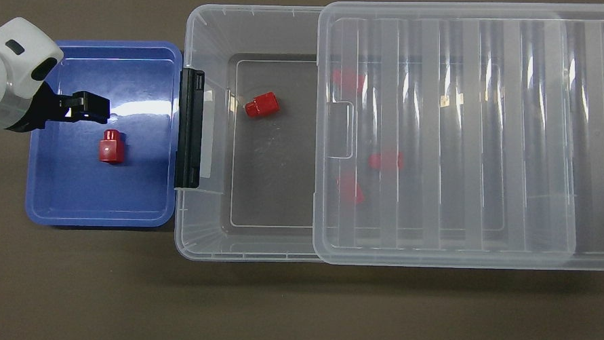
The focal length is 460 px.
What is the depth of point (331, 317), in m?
0.821
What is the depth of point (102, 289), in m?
0.818
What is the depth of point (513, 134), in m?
0.681
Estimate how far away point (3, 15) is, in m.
0.887
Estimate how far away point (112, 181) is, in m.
0.844
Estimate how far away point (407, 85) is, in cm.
81.9
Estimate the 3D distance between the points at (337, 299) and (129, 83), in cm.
55.1
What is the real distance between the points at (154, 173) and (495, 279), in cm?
64.2
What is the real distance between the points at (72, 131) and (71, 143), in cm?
2.1
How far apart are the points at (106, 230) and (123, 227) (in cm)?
3.4
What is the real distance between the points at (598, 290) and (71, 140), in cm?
98.6
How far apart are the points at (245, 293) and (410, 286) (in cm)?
29.4
